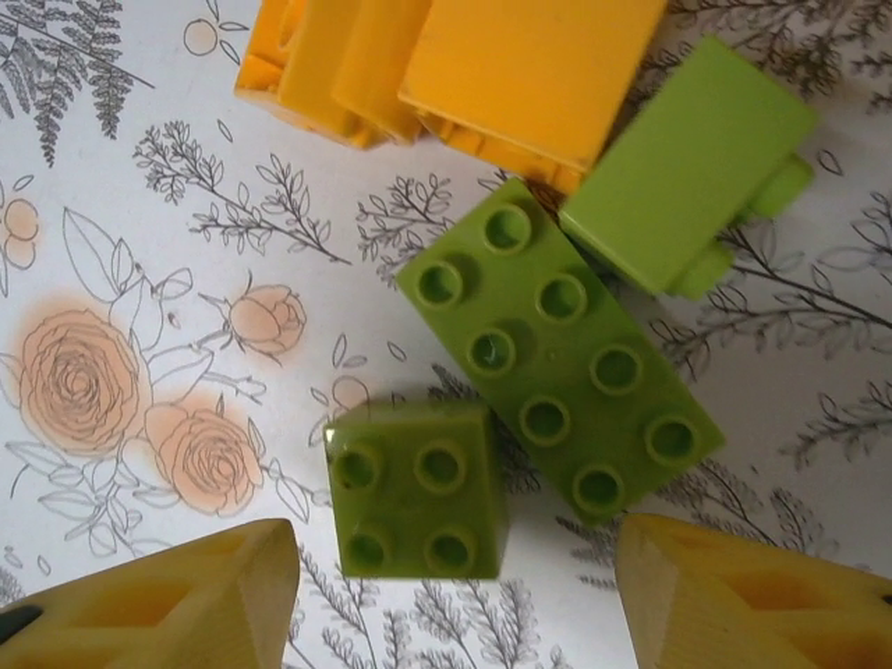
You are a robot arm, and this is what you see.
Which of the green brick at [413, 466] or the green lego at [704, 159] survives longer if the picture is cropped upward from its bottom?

The green lego.

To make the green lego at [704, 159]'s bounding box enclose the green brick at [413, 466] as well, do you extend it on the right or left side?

Left.

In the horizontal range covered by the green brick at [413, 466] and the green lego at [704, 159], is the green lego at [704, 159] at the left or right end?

Right.

